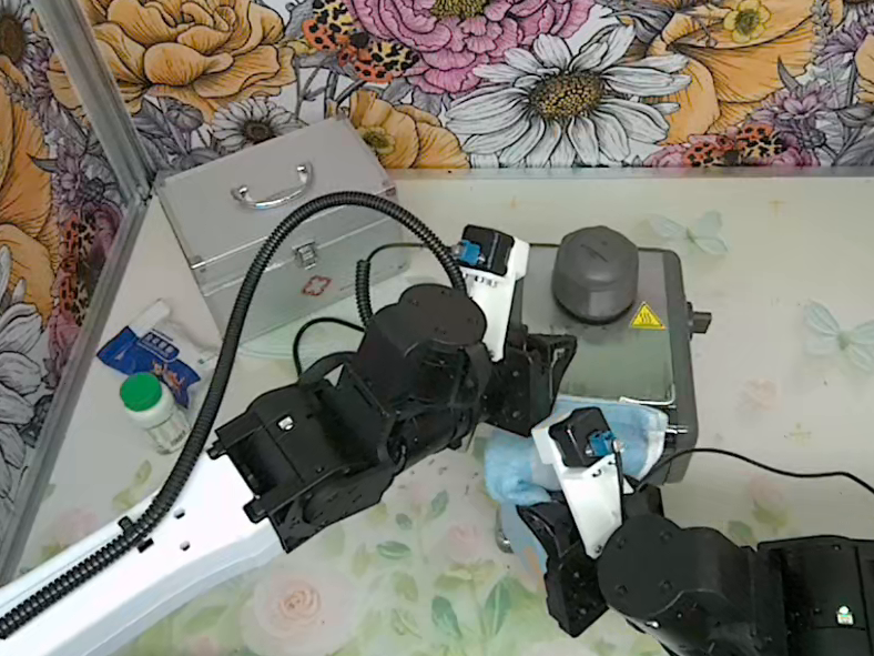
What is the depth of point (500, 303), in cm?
60.3
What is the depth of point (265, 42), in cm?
110.4
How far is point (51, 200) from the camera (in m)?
1.050
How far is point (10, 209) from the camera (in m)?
0.963
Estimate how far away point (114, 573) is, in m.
0.437
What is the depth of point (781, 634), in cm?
48.0
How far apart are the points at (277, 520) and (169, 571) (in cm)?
5.9
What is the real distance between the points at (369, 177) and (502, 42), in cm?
25.9
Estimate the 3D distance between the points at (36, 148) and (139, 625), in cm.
75.0
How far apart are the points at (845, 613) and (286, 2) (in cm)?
91.3
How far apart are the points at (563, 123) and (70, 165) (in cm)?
66.6
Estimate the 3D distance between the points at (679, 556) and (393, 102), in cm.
85.6
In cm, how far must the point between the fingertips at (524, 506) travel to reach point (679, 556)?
22.1
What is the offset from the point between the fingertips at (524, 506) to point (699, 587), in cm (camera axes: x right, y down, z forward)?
8.7, -2.5, -22.0
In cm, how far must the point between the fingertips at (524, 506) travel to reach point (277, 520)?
24.0
